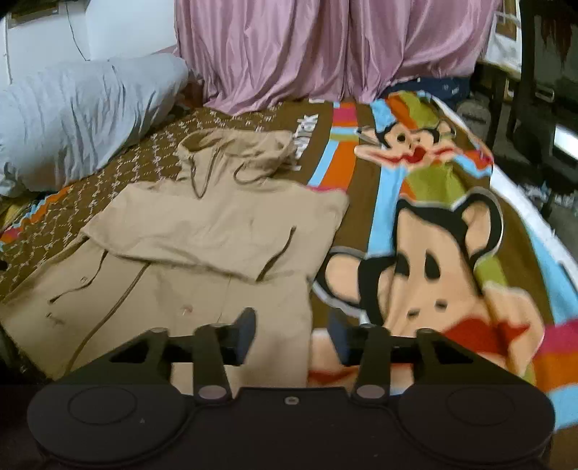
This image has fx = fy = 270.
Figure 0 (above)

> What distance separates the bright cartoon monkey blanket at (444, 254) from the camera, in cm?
About 33.6 centimetres
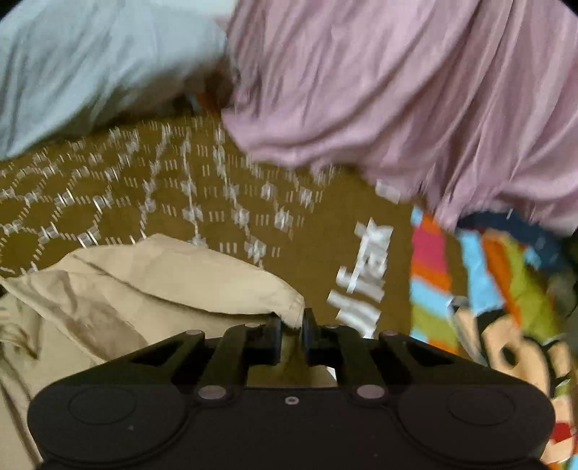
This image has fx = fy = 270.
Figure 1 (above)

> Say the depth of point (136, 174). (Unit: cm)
About 39.8 centimetres
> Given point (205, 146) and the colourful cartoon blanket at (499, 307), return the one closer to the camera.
The colourful cartoon blanket at (499, 307)
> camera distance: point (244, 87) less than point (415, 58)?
Nope
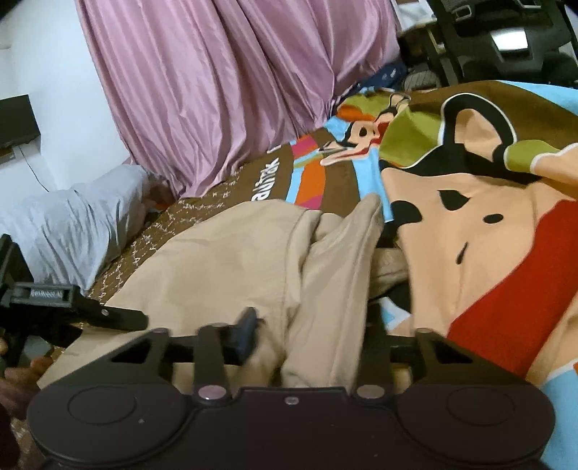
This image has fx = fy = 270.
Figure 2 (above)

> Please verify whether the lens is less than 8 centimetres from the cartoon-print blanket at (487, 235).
Nope
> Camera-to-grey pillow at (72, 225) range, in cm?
About 79.2 centimetres
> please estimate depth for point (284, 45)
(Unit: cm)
About 108.2 centimetres
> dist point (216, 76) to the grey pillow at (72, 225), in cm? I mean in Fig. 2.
About 90.0 centimetres
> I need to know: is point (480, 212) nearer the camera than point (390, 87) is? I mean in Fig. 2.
Yep
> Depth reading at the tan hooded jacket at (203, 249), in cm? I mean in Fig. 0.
About 42.2 centimetres
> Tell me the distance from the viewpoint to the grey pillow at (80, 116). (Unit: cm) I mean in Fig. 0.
About 65.4 centimetres
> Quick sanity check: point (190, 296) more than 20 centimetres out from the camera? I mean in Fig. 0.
Yep
